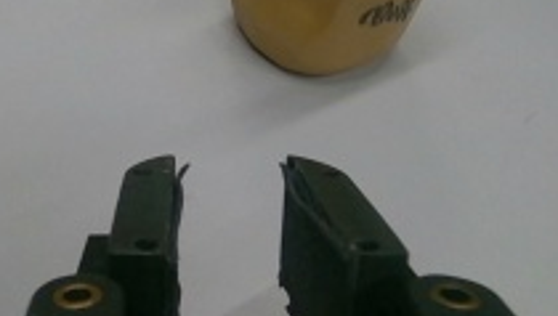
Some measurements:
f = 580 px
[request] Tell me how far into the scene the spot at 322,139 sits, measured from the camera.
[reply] It's about 9.5in away.
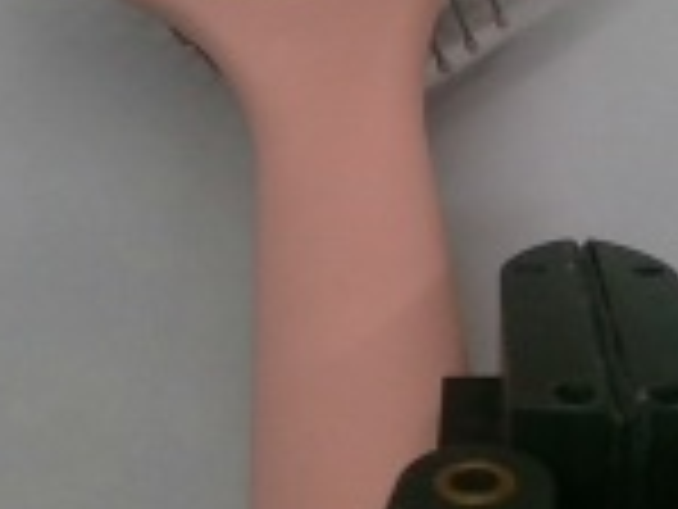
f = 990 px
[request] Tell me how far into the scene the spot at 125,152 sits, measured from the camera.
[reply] It's about 5.6in away.
